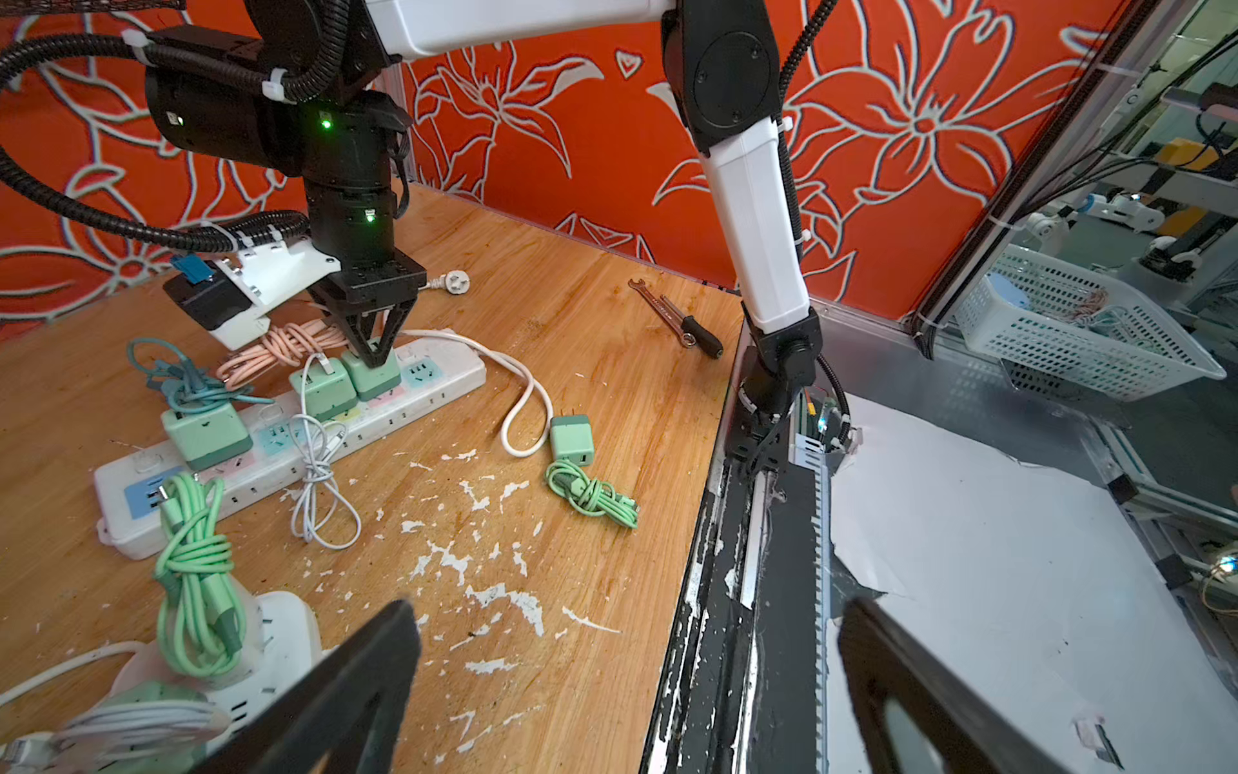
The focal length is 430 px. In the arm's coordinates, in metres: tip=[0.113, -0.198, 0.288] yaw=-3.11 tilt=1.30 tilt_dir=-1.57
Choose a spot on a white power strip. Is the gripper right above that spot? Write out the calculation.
White power strip: at (430, 395)
Spot straight below the gripper: below the picture
Offset right in the picture ~ -0.169 m
Offset up in the picture ~ 0.286 m
Picture right, in the arm's axes = (cos(yaw), sin(yaw)) = (cos(-3.11), sin(-3.11)) = (-1.000, -0.032)
Picture up, in the arm's axes = (-sin(yaw), cos(yaw)) = (0.032, -1.000)
Move = offset right * picture right + offset up * picture up = -0.169 * (-1.000, -0.032) + 0.286 * (0.032, -1.000) = (0.178, -0.281) m
Target = tip + move = (0.113, -0.198) + (0.178, -0.281) = (0.291, -0.479) m
Distance to move = sqrt(0.178**2 + (-0.281)**2) = 0.333 m
Lined up (within 0.02 m)? 0.333 >= 0.02, so no
